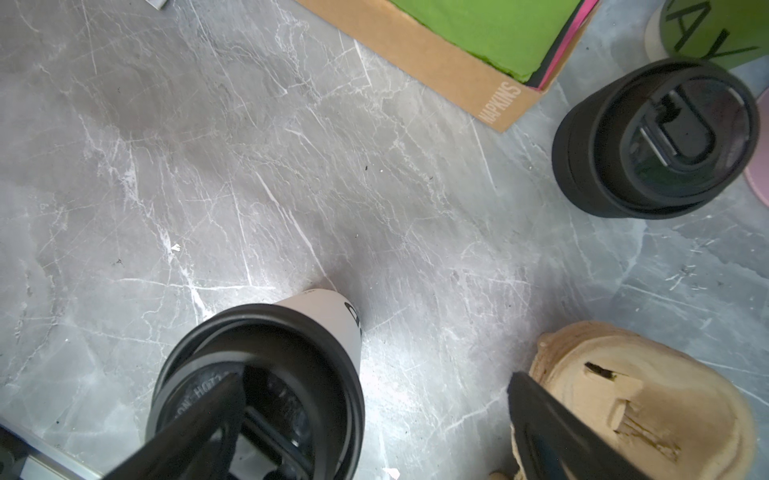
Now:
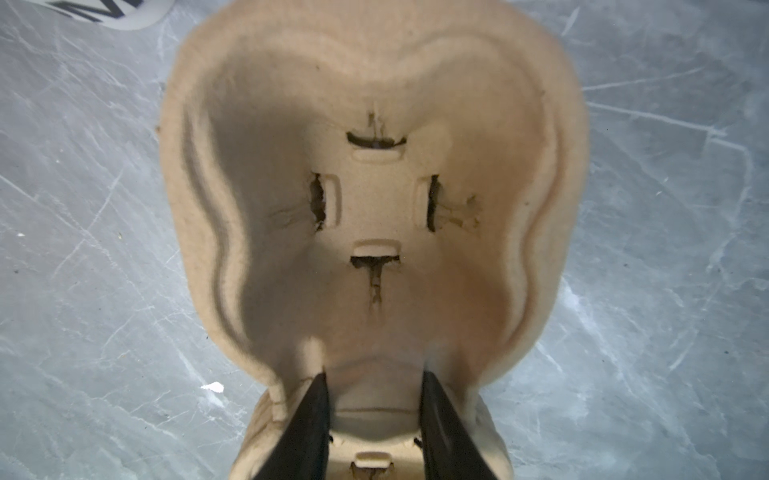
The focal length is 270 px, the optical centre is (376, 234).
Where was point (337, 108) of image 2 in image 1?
[611, 365]
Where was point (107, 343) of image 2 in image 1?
hidden
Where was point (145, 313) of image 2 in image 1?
[372, 399]
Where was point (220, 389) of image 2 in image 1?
[396, 476]
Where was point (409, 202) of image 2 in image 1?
[608, 409]
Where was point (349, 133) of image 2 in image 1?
[588, 362]
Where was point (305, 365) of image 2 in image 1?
out of view
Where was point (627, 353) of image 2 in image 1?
out of view
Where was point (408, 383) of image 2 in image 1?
out of view
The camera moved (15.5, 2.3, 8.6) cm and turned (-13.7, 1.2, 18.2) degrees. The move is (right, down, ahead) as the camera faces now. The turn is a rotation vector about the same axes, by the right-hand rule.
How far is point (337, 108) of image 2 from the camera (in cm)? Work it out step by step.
Same point in image 1: (611, 365)
Lens distortion: small, but non-square pixels can throw off triangulation
Estimated depth ≈ 8.2 cm
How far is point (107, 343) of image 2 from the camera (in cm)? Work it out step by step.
Same point in image 1: hidden, so can't triangulate
Estimated depth ≈ 16.0 cm
